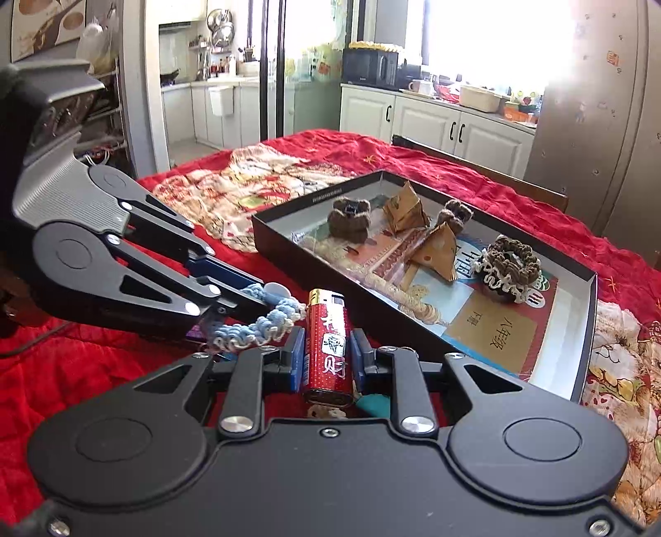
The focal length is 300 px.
Operator: Distance of point 297,220 from the lens? Answer in cm. Reply in plain English.
Robot: From the viewpoint of this photo, point 297,220 is 34.2 centimeters away.
Operator: Locate a black box with one point. If it isn't there, say 'skip'.
Robot: 288,244
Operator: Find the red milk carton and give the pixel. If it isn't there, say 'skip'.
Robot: skip
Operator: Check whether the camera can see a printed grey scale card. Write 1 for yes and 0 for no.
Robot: 0
